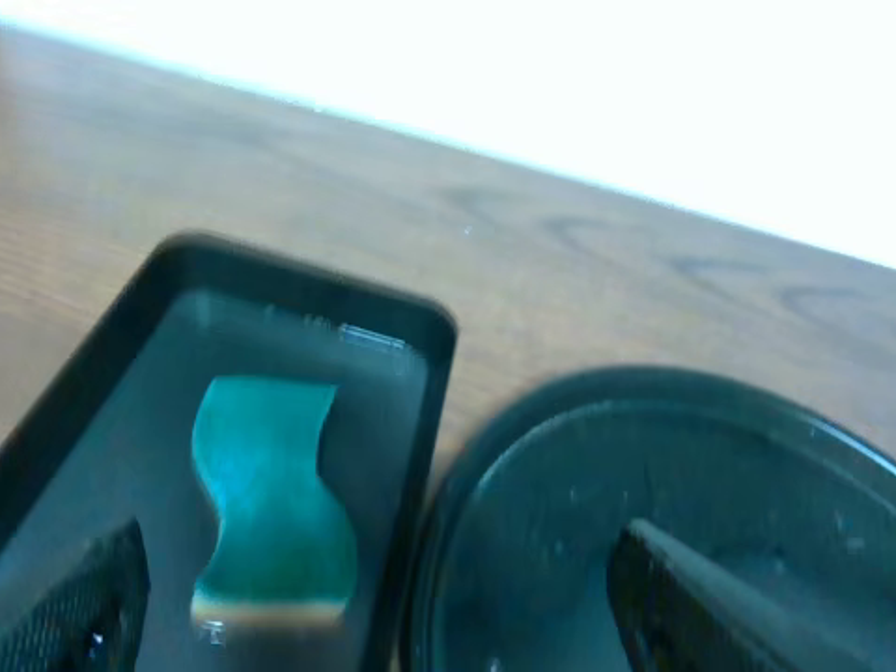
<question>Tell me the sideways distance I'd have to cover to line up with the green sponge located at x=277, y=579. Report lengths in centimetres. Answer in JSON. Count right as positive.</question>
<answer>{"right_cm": -4.3}</answer>
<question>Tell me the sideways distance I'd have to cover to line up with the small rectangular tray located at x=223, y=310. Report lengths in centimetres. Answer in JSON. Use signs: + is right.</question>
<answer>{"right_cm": -10.0}</answer>
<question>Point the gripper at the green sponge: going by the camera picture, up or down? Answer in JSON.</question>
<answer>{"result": "down"}</answer>
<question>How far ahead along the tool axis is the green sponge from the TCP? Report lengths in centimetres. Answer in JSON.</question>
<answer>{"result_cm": 11.4}</answer>
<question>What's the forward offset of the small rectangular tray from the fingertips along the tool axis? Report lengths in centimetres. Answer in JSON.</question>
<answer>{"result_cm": 28.6}</answer>
